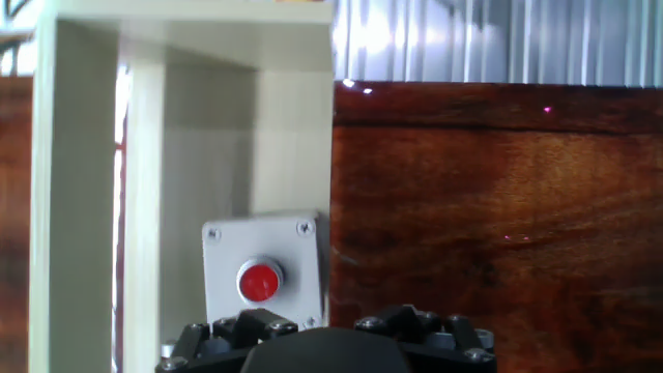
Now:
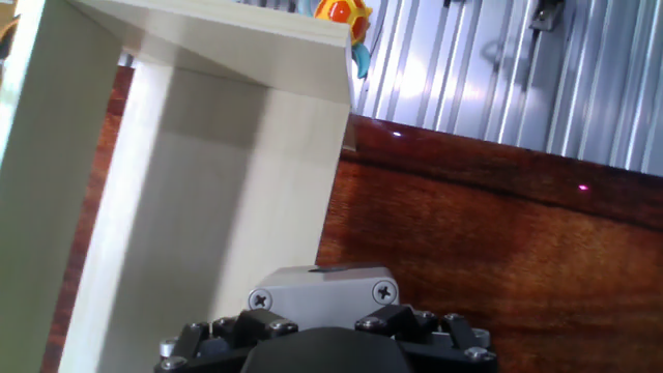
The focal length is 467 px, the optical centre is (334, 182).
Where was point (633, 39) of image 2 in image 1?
out of view
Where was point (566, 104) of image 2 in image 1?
[520, 34]
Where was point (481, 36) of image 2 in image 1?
out of view
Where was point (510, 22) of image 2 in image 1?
out of view
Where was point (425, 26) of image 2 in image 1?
out of view
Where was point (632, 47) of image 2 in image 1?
out of view
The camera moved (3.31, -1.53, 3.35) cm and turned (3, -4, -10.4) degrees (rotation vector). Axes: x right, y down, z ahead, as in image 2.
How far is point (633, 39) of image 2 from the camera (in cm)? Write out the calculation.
Match in image 1: out of view, so can't triangulate
Depth by eye ≈ 58.1 cm
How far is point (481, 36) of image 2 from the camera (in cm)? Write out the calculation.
Match in image 1: out of view, so can't triangulate
Depth by eye ≈ 58.5 cm
